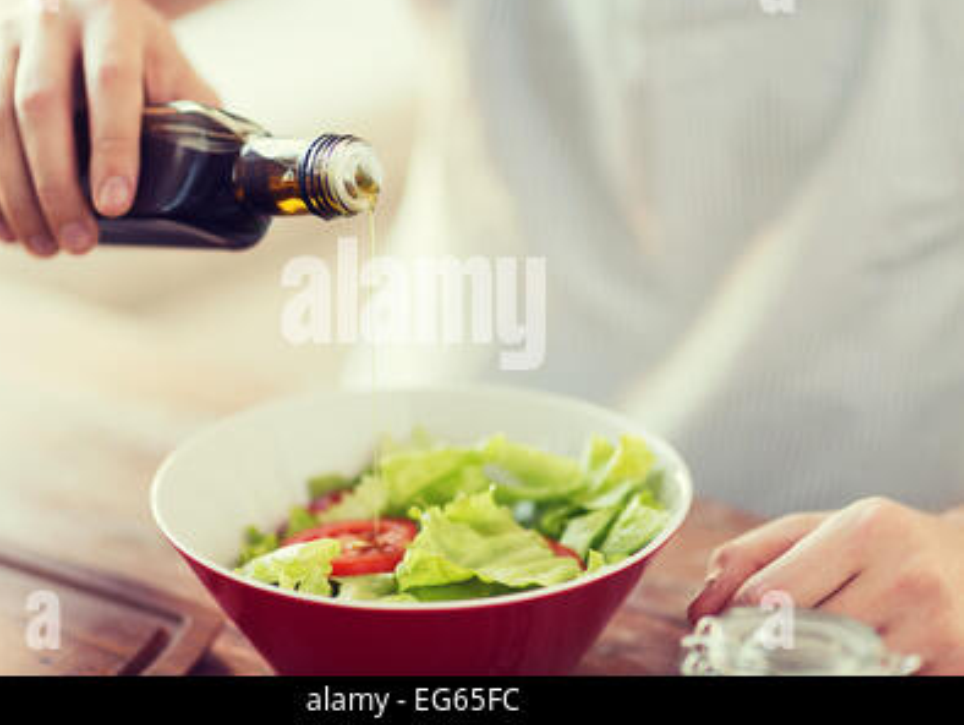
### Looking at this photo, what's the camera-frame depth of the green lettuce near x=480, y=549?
About 67.5 cm.

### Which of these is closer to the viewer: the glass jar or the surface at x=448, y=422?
The glass jar.

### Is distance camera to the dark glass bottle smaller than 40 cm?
No.

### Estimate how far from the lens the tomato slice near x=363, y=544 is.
About 69.3 cm.

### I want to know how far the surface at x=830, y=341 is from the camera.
About 92.7 cm.

